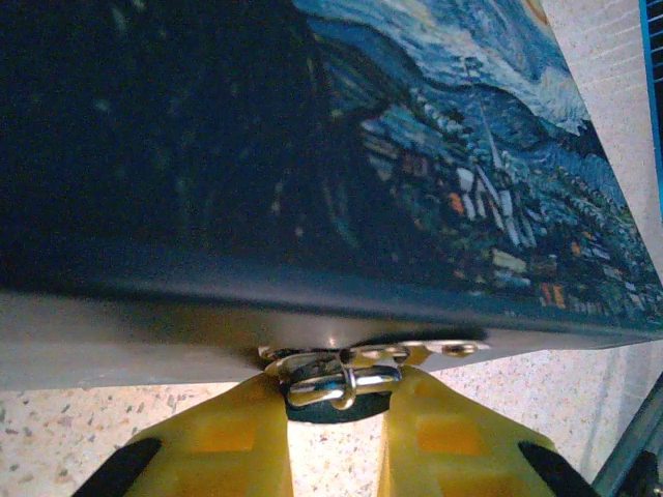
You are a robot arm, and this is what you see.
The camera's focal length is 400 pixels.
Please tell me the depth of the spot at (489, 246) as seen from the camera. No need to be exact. 0.06 m.
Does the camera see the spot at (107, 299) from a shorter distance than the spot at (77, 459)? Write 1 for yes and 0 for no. 1
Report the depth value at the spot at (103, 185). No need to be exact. 0.04 m.
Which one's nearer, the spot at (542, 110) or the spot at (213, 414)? The spot at (213, 414).
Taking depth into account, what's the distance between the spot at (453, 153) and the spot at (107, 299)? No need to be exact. 0.05 m.
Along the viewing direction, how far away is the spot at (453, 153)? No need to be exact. 0.07 m.
